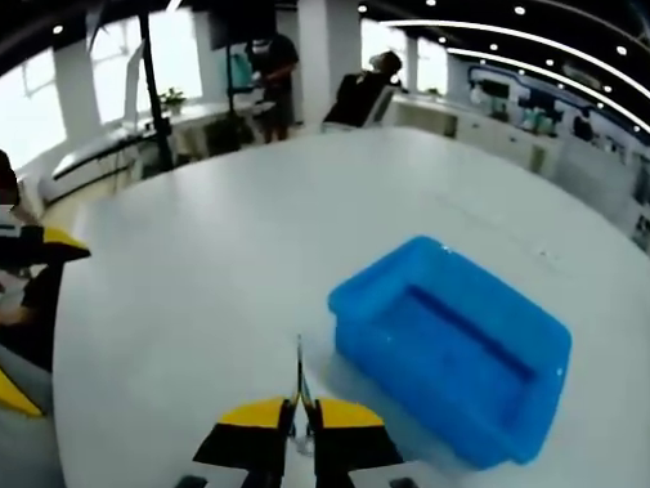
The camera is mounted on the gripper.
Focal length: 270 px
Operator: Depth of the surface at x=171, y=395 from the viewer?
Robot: ~15.4 centimeters
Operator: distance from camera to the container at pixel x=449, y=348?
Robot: ~19.8 centimeters
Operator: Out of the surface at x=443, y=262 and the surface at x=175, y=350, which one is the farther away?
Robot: the surface at x=443, y=262
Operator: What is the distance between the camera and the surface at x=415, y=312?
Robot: ~23.1 centimeters
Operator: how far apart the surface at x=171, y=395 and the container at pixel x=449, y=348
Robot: ~22.2 centimeters
